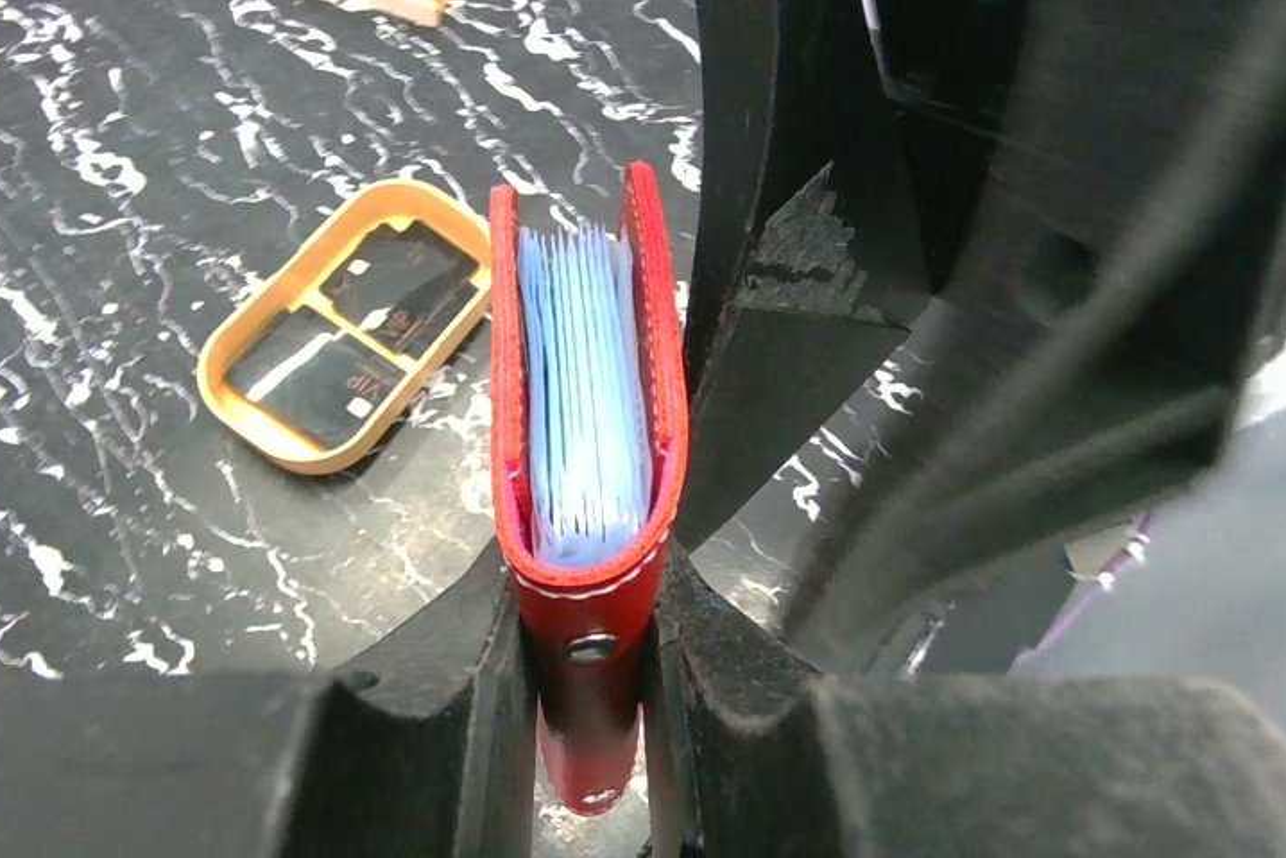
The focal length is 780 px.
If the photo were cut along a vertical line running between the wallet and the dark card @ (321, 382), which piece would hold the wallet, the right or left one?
Right
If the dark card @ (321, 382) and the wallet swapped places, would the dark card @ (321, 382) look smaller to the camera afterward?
No
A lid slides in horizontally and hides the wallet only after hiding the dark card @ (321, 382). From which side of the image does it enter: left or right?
Left
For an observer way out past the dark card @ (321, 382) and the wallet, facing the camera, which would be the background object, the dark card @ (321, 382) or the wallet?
The wallet
